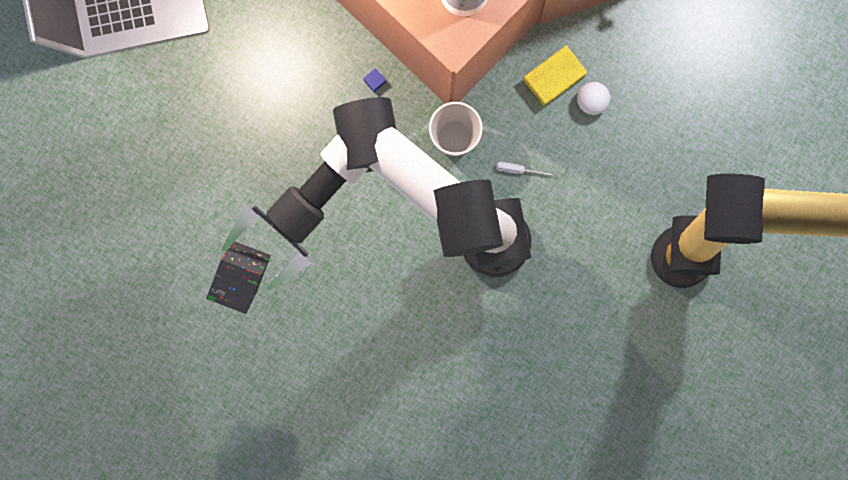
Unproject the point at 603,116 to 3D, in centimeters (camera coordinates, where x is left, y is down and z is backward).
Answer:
(-31.1, -21.4, -354.1)

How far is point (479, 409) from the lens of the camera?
11.430 feet

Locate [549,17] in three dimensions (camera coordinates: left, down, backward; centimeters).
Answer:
(-21.7, -38.4, -352.2)

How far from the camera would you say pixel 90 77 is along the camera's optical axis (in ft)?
11.635

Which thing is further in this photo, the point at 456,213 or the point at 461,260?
the point at 461,260

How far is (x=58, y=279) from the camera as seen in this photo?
3.507m

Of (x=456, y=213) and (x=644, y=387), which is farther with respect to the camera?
(x=644, y=387)

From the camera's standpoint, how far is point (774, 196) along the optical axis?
9.390 ft

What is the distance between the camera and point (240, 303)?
3121 millimetres

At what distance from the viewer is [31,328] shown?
11.474 ft

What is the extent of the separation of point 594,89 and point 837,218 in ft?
2.307

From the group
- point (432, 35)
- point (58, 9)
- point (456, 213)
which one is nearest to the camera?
point (456, 213)

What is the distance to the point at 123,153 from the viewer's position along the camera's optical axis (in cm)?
353.2

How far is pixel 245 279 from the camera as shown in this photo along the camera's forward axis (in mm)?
3115

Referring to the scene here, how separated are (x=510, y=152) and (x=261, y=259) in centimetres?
54.2

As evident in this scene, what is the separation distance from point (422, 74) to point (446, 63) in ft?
0.822

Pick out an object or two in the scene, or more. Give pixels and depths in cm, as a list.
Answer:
- screwdriver (515, 168): 351.5 cm
- box (238, 277): 311.5 cm

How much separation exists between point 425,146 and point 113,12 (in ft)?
1.938
